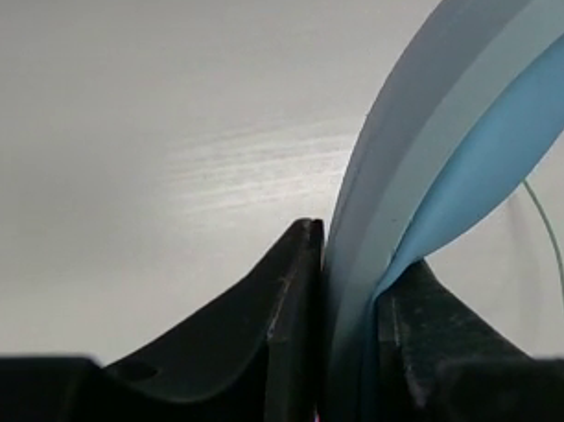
Prompt: Of the surface at (190, 325) and the surface at (218, 222), which sits deeper in the scene?
Response: The surface at (218, 222)

Prompt: Compute the depth of the surface at (526, 312) in camera coordinates.
Response: ~53.6cm

Prompt: Need the closer of the surface at (404, 367) and the surface at (177, 142) to the camera.
Response: The surface at (404, 367)

Prompt: What distance is there between the surface at (266, 163) and the surface at (526, 312)?
Response: ~22.6cm

